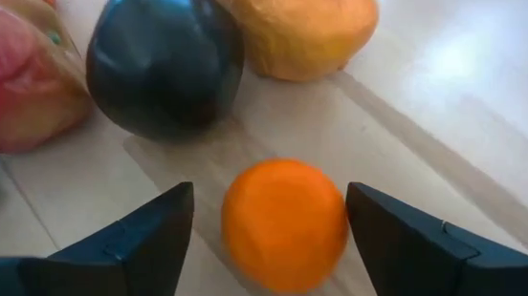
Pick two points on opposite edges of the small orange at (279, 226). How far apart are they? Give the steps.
Real size ≈ 4.2 cm
Edge pixels: (221, 226), (348, 226)
Size in pixels = 348 − 221 = 127 px
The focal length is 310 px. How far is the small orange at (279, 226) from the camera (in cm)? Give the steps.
Depth = focal length × real size / size in pixels = 310 × 4.2 / 127 = 10.3 cm
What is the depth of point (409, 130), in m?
0.135
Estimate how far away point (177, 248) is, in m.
0.086
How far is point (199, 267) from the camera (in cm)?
11.5
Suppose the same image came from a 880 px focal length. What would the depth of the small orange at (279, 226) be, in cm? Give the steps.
Depth = focal length × real size / size in pixels = 880 × 4.2 / 127 = 29.1 cm
